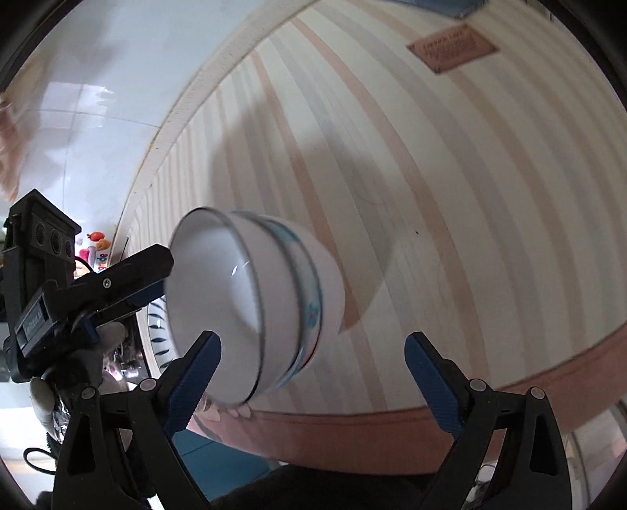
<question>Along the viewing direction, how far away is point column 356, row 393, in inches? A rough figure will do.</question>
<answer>7 inches</answer>
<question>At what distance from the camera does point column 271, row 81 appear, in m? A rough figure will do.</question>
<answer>0.22 meters</answer>
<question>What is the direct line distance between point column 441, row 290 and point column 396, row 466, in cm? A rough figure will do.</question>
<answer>16 centimeters</answer>
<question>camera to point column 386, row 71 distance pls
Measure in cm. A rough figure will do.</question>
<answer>14 centimeters</answer>
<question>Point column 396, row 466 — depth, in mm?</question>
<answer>149 millimeters</answer>
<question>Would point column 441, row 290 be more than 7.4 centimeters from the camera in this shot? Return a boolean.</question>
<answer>True</answer>
